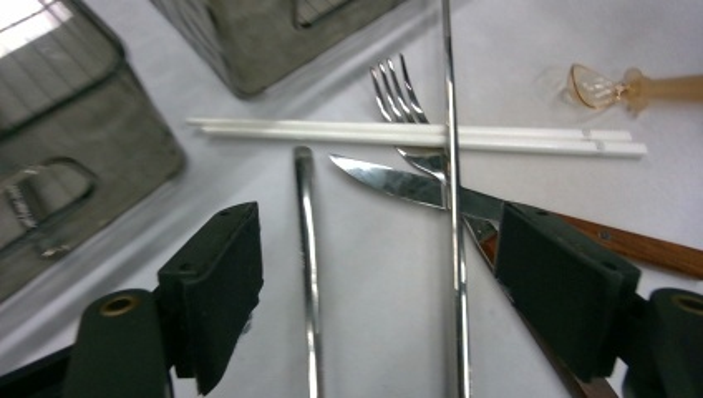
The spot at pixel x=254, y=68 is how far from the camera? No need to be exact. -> It's 7 in away.
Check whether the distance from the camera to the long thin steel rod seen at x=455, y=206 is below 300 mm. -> yes
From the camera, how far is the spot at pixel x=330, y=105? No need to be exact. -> It's roughly 8 in from the lens.
